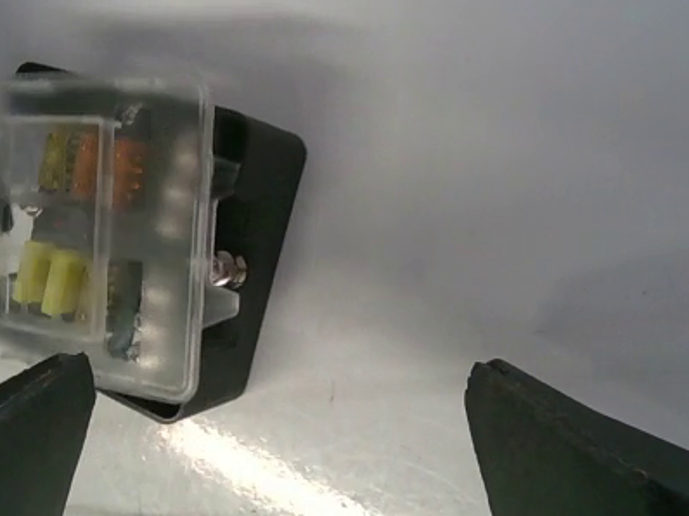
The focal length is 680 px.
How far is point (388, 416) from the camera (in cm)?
19.0
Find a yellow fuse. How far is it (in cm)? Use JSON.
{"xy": [70, 267], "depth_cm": 18.6}
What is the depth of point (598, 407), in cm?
16.5
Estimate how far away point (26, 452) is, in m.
0.112
